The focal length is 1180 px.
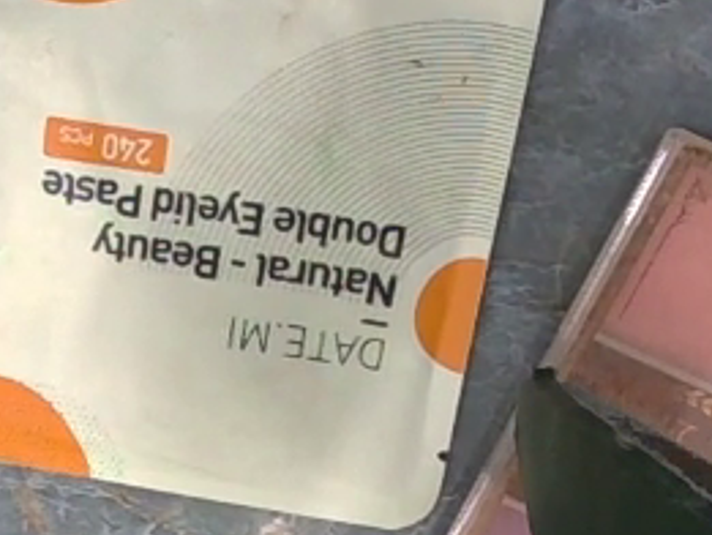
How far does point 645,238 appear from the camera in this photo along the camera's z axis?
195mm

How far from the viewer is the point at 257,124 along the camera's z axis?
198 millimetres

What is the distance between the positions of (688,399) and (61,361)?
107mm

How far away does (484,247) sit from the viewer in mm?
204

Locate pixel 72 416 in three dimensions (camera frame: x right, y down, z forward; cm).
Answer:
(-5.2, 2.7, 21.0)

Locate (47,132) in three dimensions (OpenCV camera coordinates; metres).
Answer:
(-0.053, -0.023, 0.198)

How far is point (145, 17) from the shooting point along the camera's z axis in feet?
0.637

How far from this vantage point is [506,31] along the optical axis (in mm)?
196

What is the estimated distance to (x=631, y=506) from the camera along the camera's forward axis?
11.6 cm

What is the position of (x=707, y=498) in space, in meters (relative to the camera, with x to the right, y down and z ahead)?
(0.029, 0.020, 0.106)

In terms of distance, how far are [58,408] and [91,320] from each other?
18 mm

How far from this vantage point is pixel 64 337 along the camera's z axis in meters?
0.206

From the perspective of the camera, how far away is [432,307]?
206 millimetres

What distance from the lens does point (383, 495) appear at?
0.704 ft
